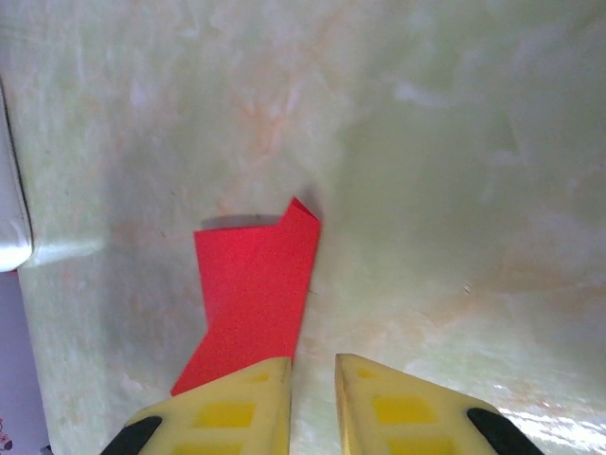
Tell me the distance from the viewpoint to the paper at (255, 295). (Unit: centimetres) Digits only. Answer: 17.2
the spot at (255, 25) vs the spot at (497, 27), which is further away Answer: spot at (255, 25)
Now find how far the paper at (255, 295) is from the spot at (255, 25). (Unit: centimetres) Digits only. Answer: 11.8
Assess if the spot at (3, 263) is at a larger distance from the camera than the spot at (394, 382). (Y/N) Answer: Y
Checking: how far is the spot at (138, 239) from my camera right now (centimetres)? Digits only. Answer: 25.4
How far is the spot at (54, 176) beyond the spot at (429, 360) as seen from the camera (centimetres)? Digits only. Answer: 24.6
